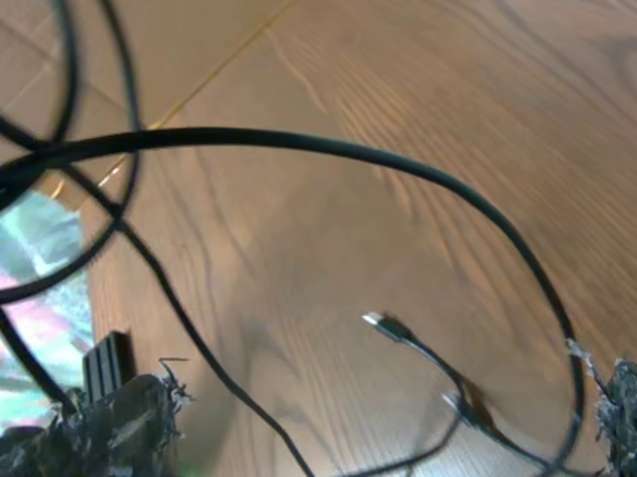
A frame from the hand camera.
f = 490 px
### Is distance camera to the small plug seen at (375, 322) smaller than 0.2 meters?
no

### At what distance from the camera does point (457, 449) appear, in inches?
about 14.2 inches

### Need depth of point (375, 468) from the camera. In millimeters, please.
about 392 millimeters

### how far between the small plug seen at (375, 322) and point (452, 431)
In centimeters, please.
about 12.2 centimeters

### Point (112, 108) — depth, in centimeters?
about 84.5 centimeters

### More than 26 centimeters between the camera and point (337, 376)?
yes

